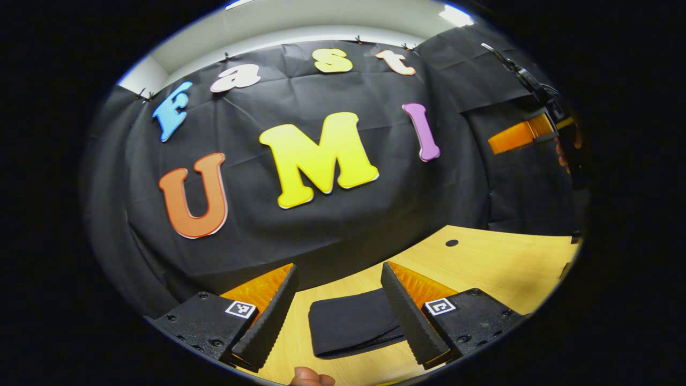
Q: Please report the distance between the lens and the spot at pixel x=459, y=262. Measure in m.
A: Somewhere near 0.455 m.
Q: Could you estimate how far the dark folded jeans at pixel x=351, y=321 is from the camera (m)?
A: Around 0.326 m.
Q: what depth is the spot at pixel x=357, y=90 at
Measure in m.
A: 0.558 m from the camera.
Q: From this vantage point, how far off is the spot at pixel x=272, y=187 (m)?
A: About 0.499 m.
